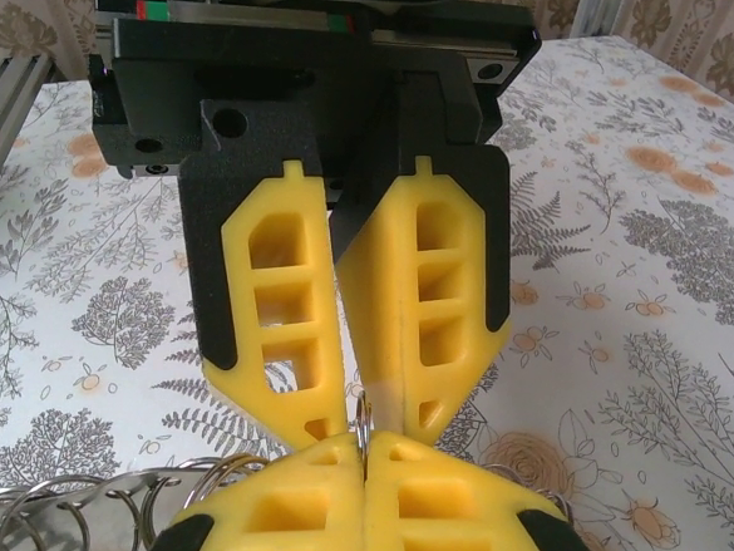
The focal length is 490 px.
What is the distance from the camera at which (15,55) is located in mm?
559

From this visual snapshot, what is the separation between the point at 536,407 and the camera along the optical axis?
10.16 inches

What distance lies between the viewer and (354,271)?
130 millimetres

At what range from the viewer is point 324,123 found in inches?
4.41

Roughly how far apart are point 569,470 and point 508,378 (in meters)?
0.05

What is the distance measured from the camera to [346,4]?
0.10 meters

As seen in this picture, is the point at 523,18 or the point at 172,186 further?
the point at 172,186

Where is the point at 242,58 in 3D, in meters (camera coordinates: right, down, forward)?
(-0.023, -0.041, 0.091)

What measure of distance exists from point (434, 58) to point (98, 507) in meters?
0.22

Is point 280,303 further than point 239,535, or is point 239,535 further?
point 280,303

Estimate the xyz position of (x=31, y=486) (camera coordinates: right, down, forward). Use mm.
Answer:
(-155, 97, 222)

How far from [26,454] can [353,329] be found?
202 mm

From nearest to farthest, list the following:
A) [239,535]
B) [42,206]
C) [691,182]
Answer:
[239,535] < [42,206] < [691,182]

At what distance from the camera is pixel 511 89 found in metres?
0.52

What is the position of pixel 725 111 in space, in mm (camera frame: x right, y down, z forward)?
(367, -168, 500)

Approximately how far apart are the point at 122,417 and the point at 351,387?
11.9 centimetres

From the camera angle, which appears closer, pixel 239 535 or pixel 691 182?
pixel 239 535

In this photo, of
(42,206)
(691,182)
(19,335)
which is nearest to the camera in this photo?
(19,335)

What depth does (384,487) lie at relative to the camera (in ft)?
0.23

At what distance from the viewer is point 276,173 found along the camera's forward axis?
0.09 meters

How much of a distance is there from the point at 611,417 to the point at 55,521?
26.3cm

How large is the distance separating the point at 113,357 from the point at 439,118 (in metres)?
0.24

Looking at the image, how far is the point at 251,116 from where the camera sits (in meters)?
0.09
